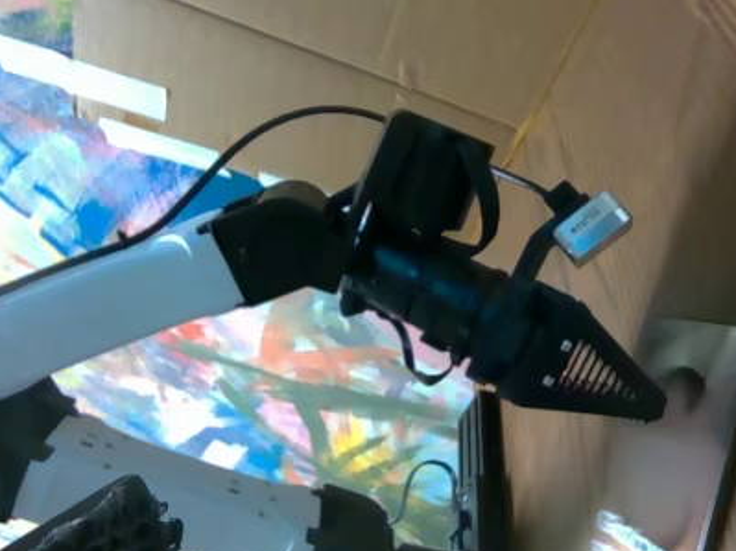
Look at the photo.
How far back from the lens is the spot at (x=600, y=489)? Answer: 38.6 cm
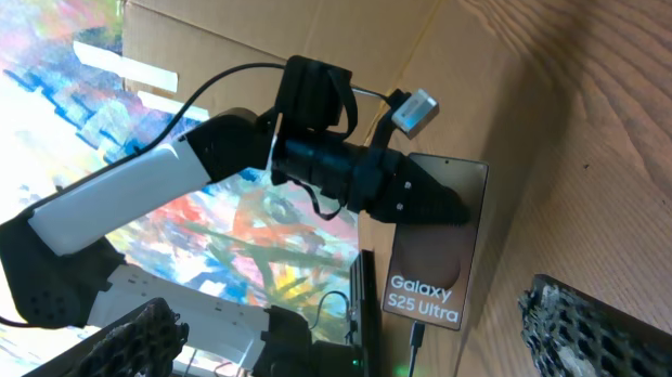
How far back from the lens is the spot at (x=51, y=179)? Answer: 105.6 cm
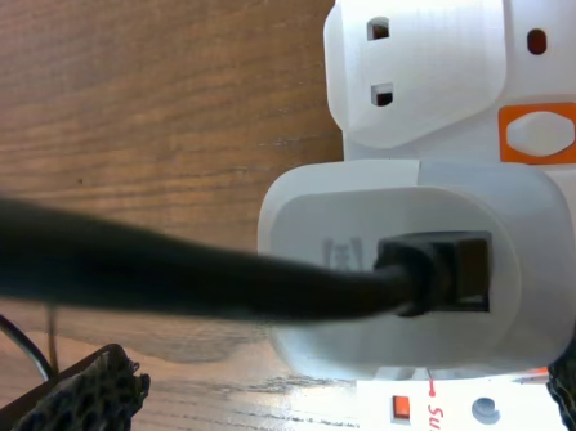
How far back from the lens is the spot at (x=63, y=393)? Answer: 7.5 cm
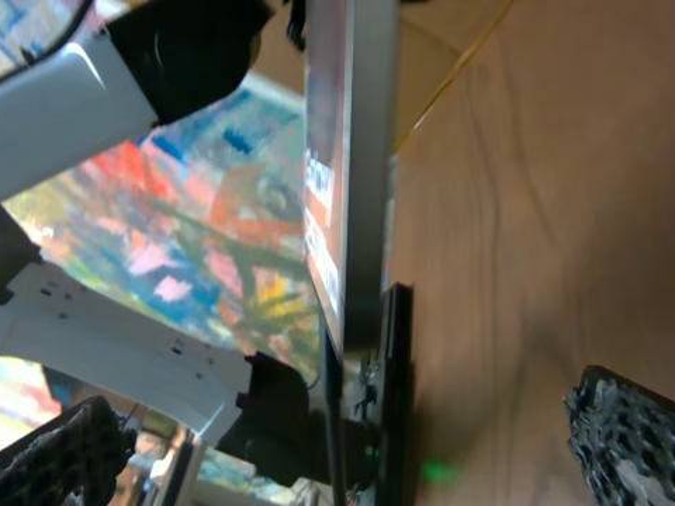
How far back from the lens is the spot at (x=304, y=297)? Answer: 128.0 cm
